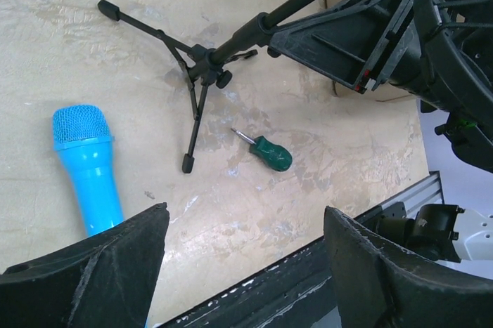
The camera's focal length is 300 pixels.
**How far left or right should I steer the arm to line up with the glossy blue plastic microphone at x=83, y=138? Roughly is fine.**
Approximately 14 cm to the left.

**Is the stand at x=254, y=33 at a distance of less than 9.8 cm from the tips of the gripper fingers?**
no

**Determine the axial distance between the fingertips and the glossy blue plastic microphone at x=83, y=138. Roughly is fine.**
Approximately 10 cm.

